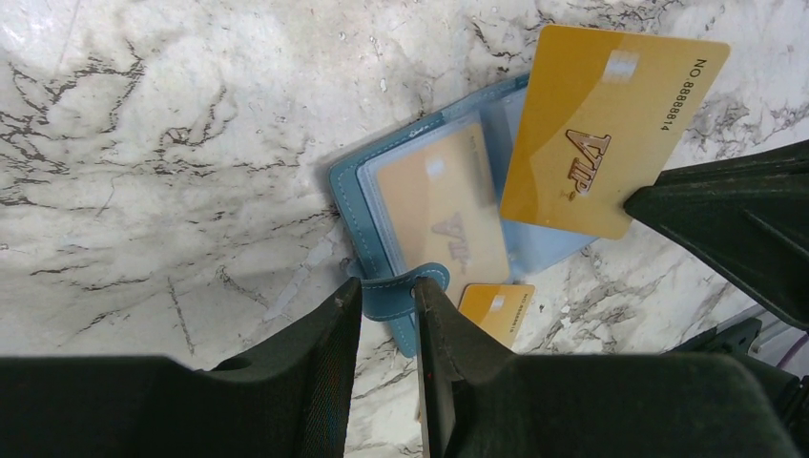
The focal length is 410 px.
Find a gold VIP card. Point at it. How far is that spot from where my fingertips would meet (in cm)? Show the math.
Where the fingertips would meet: at (388, 286), depth ≈ 14.9 cm
Gold VIP card: at (619, 83), depth ≈ 13.3 cm
Forward = object depth − fingertip depth = 13.3 − 14.9 = -1.6 cm
Right of the fingertips ≈ 7.5 cm
Down from the fingertips ≈ -6.7 cm
Straight-line distance = √(forward² + right² + down²) = √((-1.6)² + 7.5² + (-6.7)²) = 10.2 cm
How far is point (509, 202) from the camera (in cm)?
17.7
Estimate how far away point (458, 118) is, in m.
0.18
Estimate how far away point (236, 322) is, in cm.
15.9
